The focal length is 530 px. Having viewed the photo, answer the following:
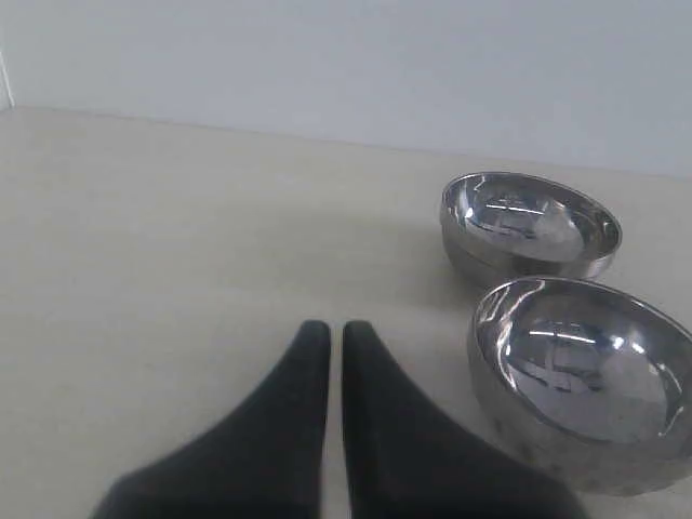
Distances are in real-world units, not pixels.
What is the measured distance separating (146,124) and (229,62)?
0.14 meters

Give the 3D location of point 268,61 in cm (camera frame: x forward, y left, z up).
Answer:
(62.8, 8.9, 20.5)

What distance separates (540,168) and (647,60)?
15.7 cm

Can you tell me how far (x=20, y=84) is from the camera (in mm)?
684

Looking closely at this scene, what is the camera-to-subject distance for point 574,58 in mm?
598

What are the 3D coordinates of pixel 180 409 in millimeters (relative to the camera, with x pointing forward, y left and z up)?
(319, 97, -103)

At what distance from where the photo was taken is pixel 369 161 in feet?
2.04

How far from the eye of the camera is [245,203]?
0.52 metres

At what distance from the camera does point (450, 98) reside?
0.64 m

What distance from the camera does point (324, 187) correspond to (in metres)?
0.56

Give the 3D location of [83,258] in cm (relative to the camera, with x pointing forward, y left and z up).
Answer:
(43.5, 21.1, -1.9)

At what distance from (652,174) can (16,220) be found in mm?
700

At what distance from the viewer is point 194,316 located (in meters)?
0.39

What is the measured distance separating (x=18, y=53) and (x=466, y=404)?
665 millimetres

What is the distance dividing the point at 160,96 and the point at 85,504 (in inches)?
20.31

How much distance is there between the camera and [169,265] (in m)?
0.43

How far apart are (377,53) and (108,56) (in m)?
0.32

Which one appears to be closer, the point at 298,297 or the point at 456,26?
the point at 298,297

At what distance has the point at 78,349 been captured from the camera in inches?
13.87

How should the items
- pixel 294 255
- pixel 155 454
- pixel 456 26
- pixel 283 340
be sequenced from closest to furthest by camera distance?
1. pixel 155 454
2. pixel 283 340
3. pixel 294 255
4. pixel 456 26

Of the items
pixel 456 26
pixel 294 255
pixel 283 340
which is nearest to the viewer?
pixel 283 340

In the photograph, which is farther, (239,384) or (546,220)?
(546,220)

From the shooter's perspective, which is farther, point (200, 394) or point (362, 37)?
point (362, 37)
